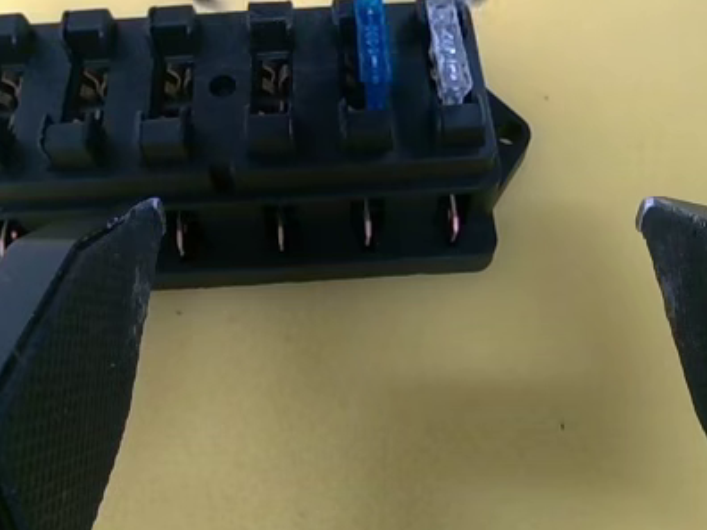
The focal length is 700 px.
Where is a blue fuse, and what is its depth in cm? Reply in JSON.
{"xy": [374, 41], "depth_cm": 11.2}
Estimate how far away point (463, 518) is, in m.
0.101
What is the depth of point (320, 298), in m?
0.122
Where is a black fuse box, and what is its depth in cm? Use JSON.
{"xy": [318, 141], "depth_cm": 11.1}
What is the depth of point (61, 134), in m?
0.107
